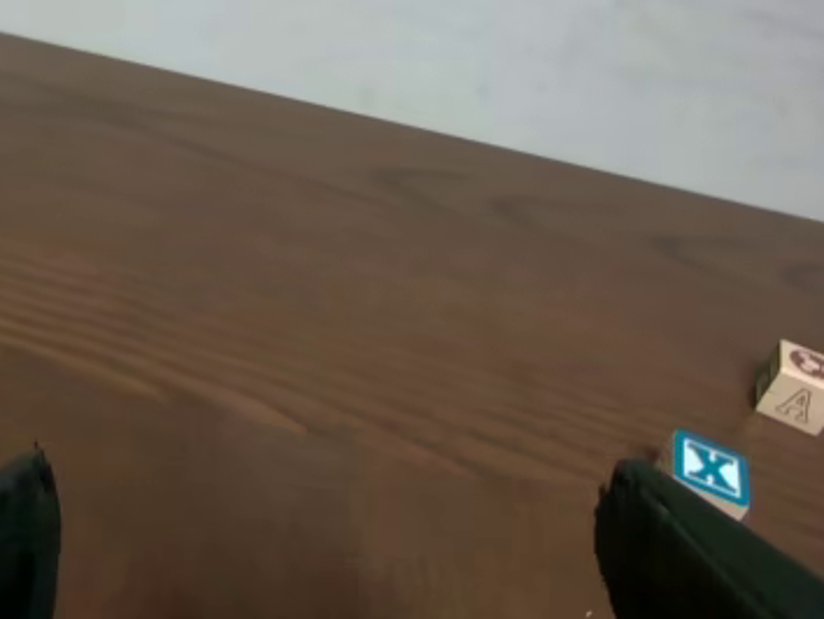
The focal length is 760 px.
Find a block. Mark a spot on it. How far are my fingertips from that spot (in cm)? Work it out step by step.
Where the fingertips would meet: pixel (323, 496), depth ≈ 9.5 cm
Block: pixel (799, 387), depth ≈ 36.9 cm
Forward = object depth − fingertip depth = 36.9 − 9.5 = 27.4 cm
Right of the fingertips ≈ 23.1 cm
Down from the fingertips ≈ 4.4 cm
Straight-line distance = √(forward² + right² + down²) = √(27.4² + 23.1² + 4.4²) = 36.1 cm
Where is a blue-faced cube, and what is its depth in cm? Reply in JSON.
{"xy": [711, 468], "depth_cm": 30.1}
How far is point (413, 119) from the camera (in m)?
0.611
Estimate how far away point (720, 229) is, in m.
0.551
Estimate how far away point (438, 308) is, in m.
0.414
